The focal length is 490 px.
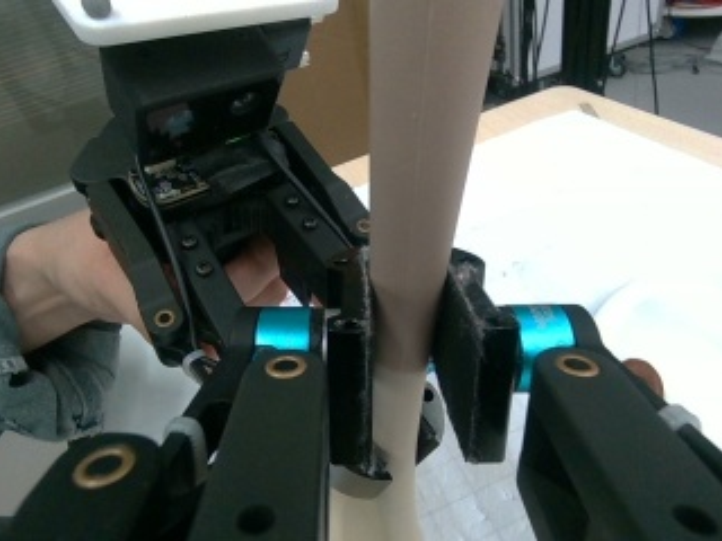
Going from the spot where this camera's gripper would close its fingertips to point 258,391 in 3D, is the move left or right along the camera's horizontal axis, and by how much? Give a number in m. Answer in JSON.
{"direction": "left", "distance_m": 0.019}

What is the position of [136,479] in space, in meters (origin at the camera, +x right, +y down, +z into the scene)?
(-0.023, 0.022, 0.050)

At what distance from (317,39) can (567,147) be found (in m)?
1.40

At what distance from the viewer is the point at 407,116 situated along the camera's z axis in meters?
0.07

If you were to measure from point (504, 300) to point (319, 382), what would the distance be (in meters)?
0.29

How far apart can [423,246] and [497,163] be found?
0.43m

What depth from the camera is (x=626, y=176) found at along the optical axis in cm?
41.6

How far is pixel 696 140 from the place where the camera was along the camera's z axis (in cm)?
47.2

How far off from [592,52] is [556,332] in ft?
4.55

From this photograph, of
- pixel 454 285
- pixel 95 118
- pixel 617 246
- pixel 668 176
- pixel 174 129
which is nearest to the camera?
pixel 454 285

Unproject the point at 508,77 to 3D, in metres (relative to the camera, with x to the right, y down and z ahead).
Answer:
(0.594, -0.777, 1.980)

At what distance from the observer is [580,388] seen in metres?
0.07

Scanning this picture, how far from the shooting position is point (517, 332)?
0.257 ft

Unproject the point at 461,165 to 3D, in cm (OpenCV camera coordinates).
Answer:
(1.5, -1.5, 7.2)

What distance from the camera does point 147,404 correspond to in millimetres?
327

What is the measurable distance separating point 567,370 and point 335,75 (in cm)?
181.0

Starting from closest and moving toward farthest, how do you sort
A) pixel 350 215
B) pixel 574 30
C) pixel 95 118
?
pixel 350 215, pixel 574 30, pixel 95 118

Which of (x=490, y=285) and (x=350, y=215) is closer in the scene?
(x=350, y=215)

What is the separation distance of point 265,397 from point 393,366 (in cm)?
4.3

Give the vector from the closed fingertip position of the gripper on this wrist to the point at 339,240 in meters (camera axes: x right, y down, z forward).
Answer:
(-0.014, -0.016, 0.052)

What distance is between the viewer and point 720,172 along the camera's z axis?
0.39 metres

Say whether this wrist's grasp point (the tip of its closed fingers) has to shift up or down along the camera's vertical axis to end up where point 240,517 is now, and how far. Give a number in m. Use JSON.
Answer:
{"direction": "down", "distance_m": 0.017}

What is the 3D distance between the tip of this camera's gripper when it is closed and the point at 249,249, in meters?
0.10

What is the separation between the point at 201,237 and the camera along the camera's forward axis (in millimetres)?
155

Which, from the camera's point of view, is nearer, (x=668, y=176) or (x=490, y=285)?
(x=490, y=285)

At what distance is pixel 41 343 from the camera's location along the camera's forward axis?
27.8 cm

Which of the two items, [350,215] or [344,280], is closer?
[344,280]
